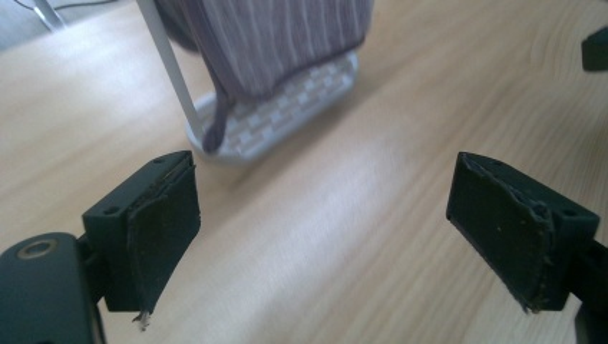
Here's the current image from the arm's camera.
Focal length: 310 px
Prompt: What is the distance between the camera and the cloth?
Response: approx. 19 centimeters

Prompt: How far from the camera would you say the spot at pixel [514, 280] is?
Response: approx. 7 centimeters

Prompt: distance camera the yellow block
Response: I can't answer that: there isn't a yellow block in the photo.

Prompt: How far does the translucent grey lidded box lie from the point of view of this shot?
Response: The camera can't see the translucent grey lidded box from here.

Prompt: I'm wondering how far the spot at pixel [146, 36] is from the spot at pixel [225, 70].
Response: approx. 20 centimeters

